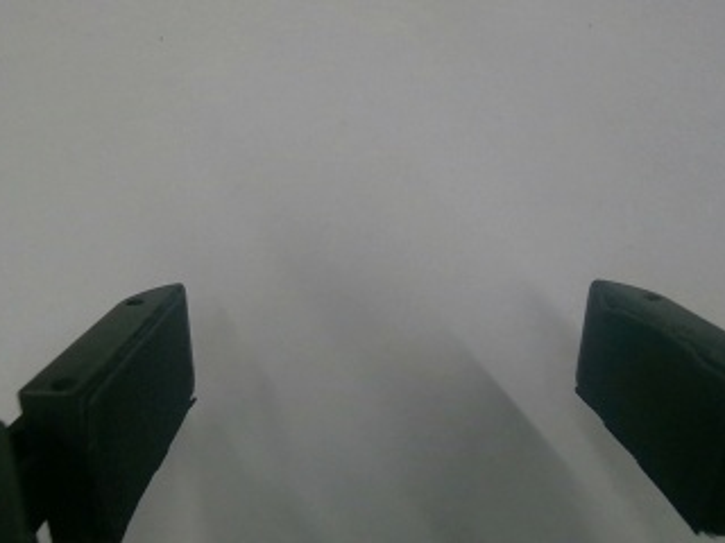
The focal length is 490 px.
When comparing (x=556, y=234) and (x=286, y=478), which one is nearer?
(x=286, y=478)

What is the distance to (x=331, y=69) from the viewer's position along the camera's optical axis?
16.2 centimetres

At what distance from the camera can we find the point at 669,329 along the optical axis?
0.072 meters

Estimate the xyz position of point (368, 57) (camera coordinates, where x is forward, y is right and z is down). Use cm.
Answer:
(16.7, 0.2, -7.3)

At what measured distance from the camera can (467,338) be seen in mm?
123

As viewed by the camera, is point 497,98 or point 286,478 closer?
point 286,478

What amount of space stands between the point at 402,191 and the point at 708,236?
92mm

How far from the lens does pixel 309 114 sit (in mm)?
151

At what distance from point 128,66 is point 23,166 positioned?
1.81 inches

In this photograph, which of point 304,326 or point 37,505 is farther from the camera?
point 304,326

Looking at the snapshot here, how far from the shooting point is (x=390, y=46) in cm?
17.2

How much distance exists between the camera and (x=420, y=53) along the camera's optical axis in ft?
0.565

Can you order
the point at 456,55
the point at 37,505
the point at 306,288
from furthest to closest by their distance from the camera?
the point at 456,55
the point at 306,288
the point at 37,505

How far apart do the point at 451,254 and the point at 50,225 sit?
0.343 ft

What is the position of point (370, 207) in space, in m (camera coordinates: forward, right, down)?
(0.138, 0.002, -0.018)

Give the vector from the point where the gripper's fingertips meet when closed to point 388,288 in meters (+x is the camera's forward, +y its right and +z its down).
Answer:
(0.014, 0.002, -0.002)

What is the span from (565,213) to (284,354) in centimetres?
9.1

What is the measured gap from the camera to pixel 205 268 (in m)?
0.122

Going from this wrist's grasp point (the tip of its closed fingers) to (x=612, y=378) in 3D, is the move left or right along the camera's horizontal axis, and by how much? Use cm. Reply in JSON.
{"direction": "right", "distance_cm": 3.7}

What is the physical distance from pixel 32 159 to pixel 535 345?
14.2 centimetres

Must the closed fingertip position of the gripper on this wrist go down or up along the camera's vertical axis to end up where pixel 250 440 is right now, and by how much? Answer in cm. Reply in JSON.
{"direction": "down", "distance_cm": 3.0}

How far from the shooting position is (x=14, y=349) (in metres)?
0.107

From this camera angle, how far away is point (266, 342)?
115 millimetres

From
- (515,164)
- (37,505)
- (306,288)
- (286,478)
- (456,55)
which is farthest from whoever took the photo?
(456,55)

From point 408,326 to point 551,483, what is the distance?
0.046 m

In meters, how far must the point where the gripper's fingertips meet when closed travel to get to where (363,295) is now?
0.013

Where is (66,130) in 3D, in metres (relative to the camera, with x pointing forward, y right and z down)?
(0.137, -0.085, -0.041)
